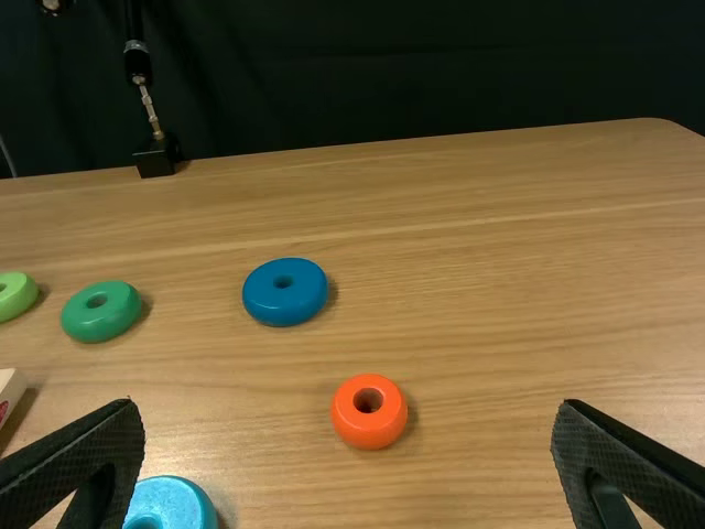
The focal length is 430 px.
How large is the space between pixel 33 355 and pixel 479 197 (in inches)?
16.74

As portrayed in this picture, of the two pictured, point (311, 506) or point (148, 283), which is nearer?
point (311, 506)

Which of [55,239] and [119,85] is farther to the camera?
[119,85]

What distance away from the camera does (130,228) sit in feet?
1.519

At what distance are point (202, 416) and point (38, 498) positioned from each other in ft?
0.695

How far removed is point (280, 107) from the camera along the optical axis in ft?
2.194

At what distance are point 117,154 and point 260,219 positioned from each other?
0.403 m

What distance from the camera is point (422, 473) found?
0.226 metres

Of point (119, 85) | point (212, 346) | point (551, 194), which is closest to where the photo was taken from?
point (212, 346)

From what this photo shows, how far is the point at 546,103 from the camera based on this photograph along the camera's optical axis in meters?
0.651

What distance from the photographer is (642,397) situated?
250 millimetres

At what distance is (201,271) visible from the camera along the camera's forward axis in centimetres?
38.8

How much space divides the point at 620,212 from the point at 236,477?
410 millimetres

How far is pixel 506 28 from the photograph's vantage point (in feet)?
1.959

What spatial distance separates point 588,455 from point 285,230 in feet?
1.233

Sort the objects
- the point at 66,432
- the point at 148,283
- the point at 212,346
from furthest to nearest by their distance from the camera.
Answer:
the point at 148,283 → the point at 212,346 → the point at 66,432

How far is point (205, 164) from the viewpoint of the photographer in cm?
58.7

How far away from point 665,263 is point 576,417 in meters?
0.339

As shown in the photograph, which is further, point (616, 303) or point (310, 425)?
point (616, 303)

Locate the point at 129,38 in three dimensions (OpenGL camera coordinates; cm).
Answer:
(-28.1, 29.7, -54.9)

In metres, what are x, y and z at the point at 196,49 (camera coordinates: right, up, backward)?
(-0.219, 0.320, -0.624)

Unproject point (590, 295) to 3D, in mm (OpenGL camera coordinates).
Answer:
(187, -23, -323)

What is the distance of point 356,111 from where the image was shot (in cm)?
66.8
